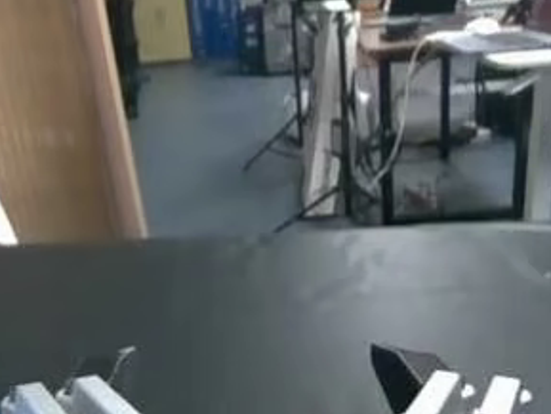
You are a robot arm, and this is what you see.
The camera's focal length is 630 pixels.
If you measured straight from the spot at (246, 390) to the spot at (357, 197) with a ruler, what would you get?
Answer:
I get 208.7 centimetres.
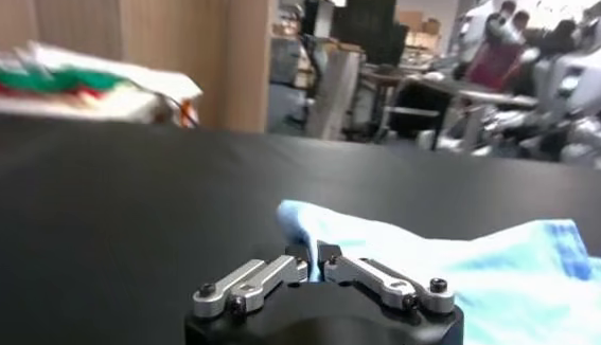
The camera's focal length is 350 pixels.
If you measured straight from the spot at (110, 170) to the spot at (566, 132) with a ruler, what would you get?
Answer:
I get 166.9 centimetres.
